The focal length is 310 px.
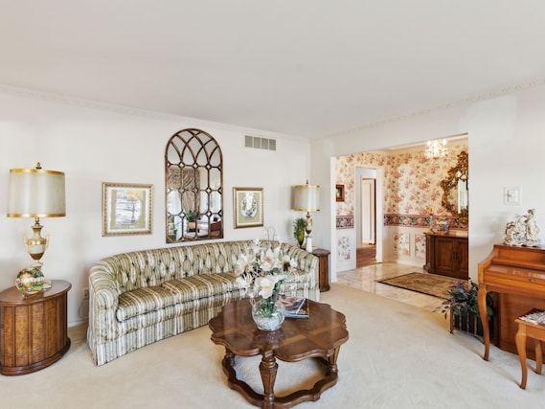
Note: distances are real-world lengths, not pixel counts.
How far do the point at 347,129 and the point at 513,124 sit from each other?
2.13 meters

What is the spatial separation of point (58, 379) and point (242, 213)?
295 cm

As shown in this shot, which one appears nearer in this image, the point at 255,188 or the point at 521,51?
the point at 521,51

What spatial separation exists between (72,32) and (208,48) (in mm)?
915

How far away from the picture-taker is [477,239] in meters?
3.44

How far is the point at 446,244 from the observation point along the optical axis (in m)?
5.82

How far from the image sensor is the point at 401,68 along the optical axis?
273 centimetres

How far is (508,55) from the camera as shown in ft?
8.27

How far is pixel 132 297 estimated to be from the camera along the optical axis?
2.98m

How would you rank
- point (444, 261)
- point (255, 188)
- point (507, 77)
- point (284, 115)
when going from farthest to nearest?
point (444, 261) > point (255, 188) > point (284, 115) > point (507, 77)

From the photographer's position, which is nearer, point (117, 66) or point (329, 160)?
point (117, 66)

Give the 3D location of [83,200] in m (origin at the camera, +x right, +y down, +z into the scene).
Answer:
(-2.13, -0.04, 3.40)

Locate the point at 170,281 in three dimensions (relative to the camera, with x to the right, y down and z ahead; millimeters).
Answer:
(-1203, 897, 3559)

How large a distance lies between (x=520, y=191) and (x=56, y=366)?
459cm

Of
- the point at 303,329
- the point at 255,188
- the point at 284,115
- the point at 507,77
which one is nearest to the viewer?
the point at 303,329

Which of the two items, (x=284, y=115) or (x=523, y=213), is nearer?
(x=523, y=213)

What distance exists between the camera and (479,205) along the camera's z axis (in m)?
3.43

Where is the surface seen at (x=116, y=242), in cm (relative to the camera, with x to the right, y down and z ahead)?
(-187, 46, 361)

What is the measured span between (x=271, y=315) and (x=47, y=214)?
2.10 m

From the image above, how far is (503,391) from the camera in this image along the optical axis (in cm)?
231

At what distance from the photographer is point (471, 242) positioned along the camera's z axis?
3490 millimetres

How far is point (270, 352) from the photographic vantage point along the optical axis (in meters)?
2.04

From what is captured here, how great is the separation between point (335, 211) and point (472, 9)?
13.7ft
